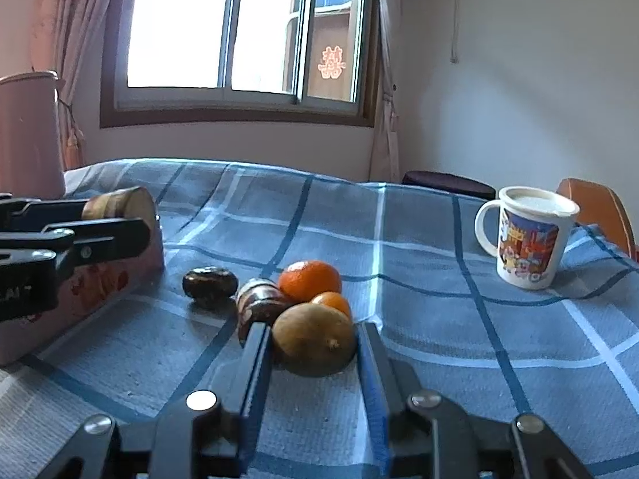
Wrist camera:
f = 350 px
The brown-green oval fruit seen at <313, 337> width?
My estimate is 2.6 centimetres.
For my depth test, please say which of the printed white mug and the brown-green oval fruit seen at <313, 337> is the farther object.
the printed white mug
